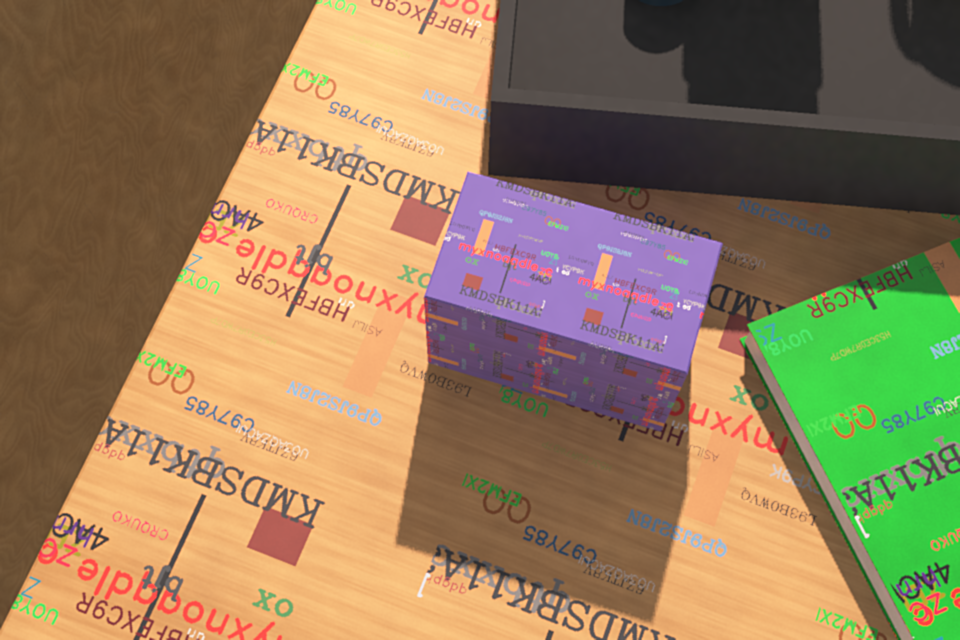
Please report the distance between the lens and the spot at (662,266). Roughly is fine.
Approximately 61 cm.
Which is nearer to the camera, would you say: the spot at (191,33) or the box at (567,300)?
The box at (567,300).
More than 100 cm between the camera and the spot at (255,161)? Answer yes or no.
No.
Which is closest to the camera between the spot at (902,72) and the spot at (442,619)?
The spot at (442,619).
How far does the camera sit from the spot at (864,379)? Roughly is fine.
Approximately 66 cm.
Along the viewing direction, how far away is the spot at (798,171)? Roughly is fine.
Approximately 69 cm.
